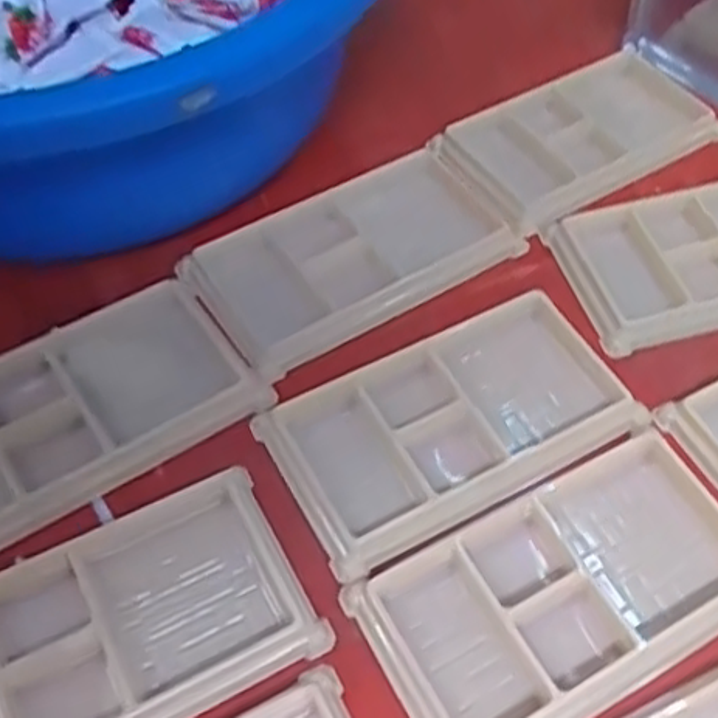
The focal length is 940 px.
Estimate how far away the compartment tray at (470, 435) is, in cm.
37.3
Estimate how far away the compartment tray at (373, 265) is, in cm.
41.9
